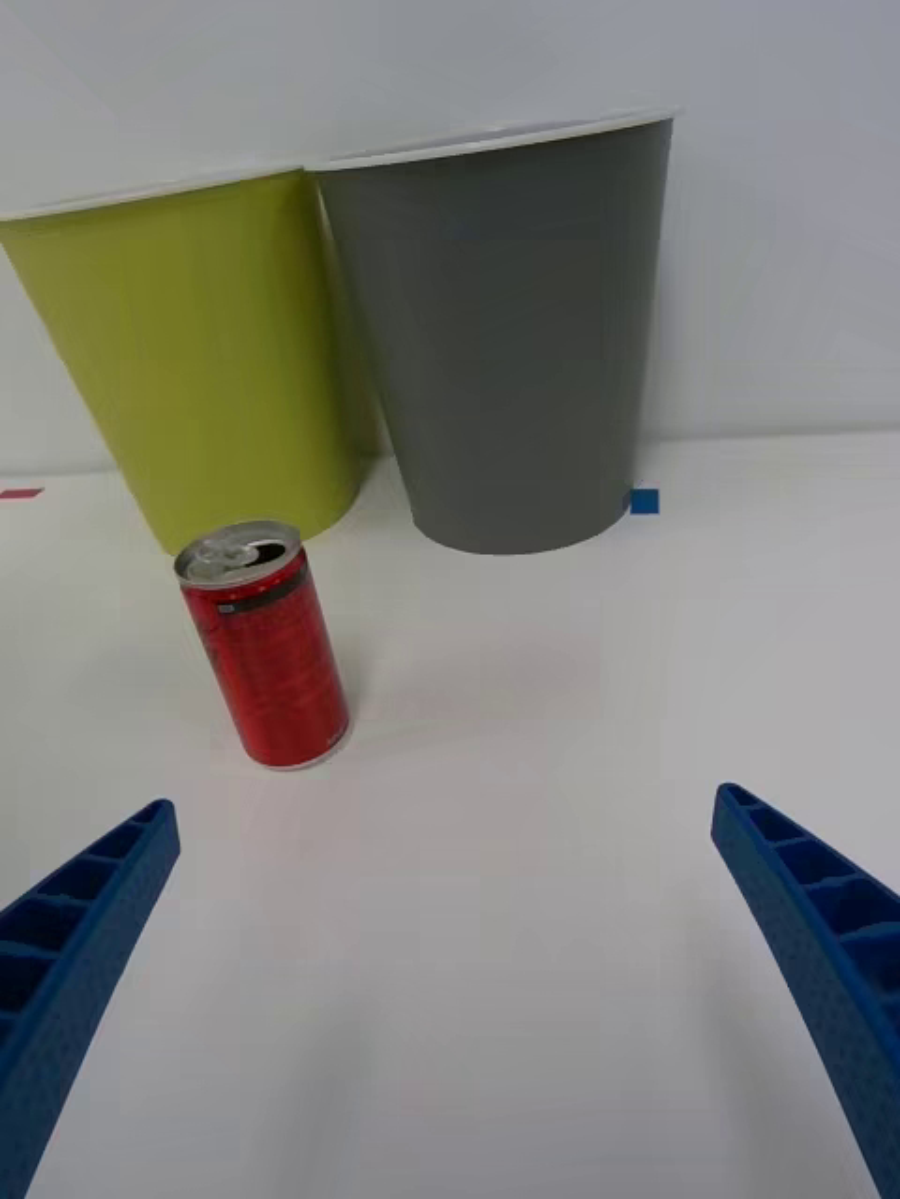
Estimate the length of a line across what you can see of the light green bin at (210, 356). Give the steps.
Real size ≈ 16.5 cm
Endpoints: (77, 387), (334, 347)
Size in pixels = √((334 − 77)² + (387 − 347)²) = 260 px
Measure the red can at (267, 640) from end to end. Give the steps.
Real size ≈ 11.0 cm
Endpoints: (227, 526), (311, 761)
Size in pixels = √((311 − 227)² + (761 − 526)²) = 250 px
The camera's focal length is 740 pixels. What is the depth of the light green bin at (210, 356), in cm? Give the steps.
Distance from the camera = focal length × real size / size in pixels = 740 × 16.5 / 260 = 47.0 cm
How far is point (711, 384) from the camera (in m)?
0.564
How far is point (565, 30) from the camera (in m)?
0.457
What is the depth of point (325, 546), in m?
0.514
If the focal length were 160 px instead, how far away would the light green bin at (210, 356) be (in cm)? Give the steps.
Distance from the camera = focal length × real size / size in pixels = 160 × 16.5 / 260 = 10.2 cm
